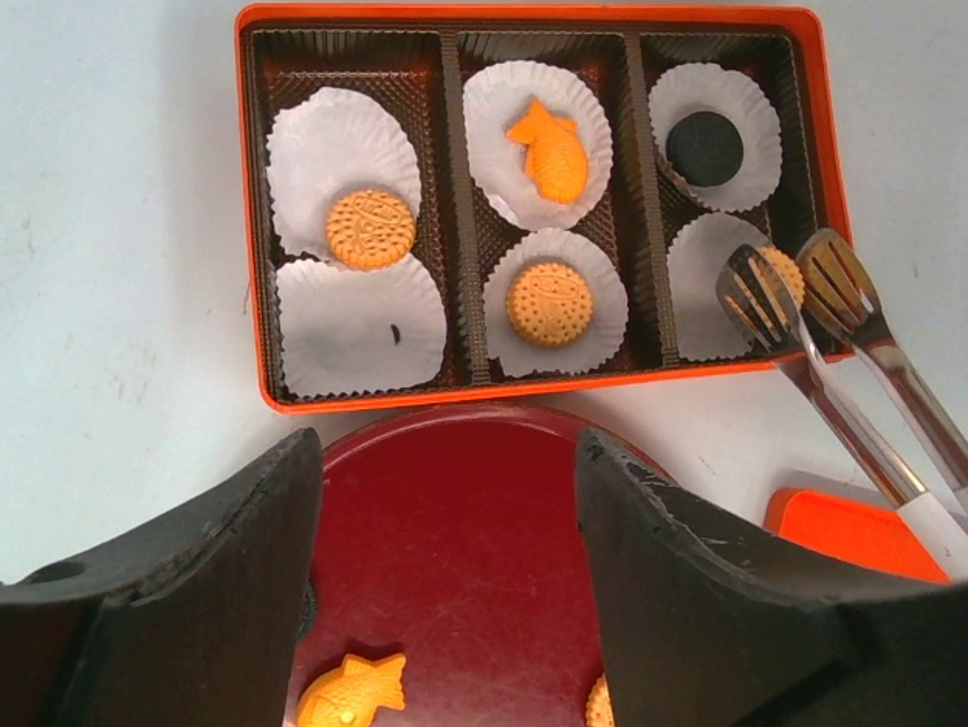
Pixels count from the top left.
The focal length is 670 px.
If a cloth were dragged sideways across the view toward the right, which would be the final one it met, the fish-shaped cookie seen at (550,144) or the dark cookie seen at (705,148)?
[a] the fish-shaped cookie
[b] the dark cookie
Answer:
[b]
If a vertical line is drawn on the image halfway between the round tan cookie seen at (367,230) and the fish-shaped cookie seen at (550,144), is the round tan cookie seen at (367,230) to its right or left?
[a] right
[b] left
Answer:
[b]
